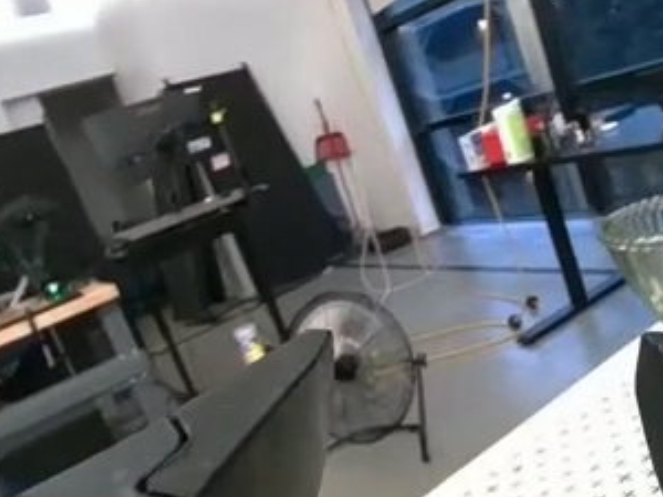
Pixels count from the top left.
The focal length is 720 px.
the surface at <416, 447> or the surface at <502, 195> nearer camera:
the surface at <416, 447>
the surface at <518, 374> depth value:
279 cm
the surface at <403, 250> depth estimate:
528 cm
